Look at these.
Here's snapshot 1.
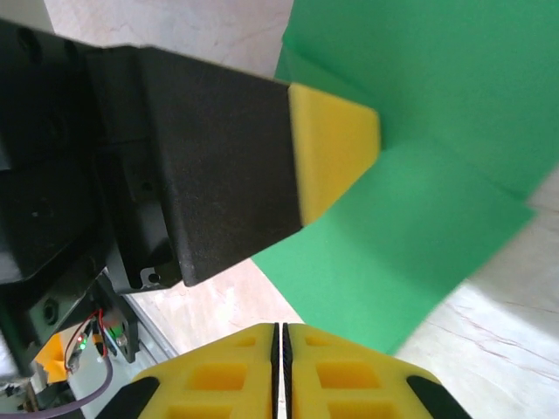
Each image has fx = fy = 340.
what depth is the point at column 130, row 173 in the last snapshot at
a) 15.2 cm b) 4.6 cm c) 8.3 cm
c)
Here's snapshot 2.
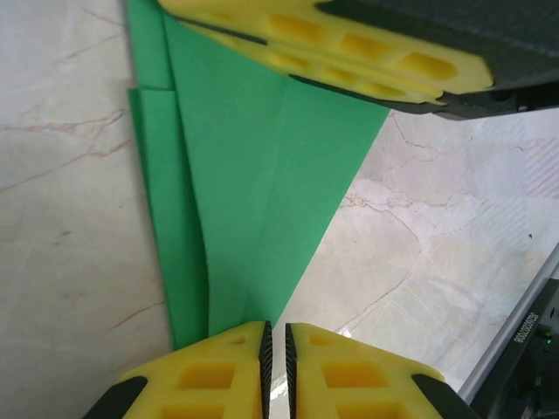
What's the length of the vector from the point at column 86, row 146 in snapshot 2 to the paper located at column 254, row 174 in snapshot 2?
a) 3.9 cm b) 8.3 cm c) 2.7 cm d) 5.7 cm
a)
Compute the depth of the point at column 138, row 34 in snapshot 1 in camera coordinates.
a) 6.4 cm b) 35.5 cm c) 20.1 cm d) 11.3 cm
c)
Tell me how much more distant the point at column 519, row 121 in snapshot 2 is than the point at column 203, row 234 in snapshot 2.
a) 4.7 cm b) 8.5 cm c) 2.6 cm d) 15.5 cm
d)
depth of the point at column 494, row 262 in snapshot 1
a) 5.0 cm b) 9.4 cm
b)
